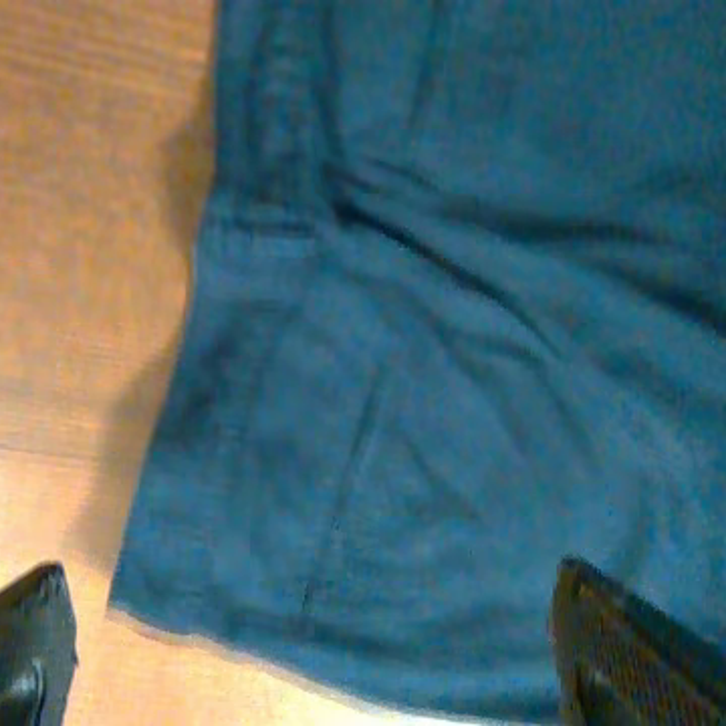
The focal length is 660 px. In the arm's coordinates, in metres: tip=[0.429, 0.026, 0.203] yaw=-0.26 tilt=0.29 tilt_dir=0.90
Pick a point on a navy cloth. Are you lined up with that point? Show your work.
Navy cloth: at (571, 333)
Going straight down, the gripper lands at: (262, 352)
Offset right in the picture ≈ 0.153 m
Offset up in the picture ≈ 0.005 m
Picture right, in the arm's axes = (cos(yaw), sin(yaw)) = (cos(-0.26), sin(-0.26)) = (0.966, -0.257)
Picture up, in the arm's axes = (-sin(yaw), cos(yaw)) = (0.257, 0.966)
Move = offset right × picture right + offset up × picture up = 0.153 × (0.966, -0.257) + 0.005 × (0.257, 0.966) = (0.149, -0.034) m
New position = tip + move = (0.429, 0.026) + (0.149, -0.034) = (0.578, -0.008) m
Length of the move = √(0.149² + (-0.034)²) = 0.153 m
Lined up (within 0.02 m)? 0.153 ≥ 0.02, so no
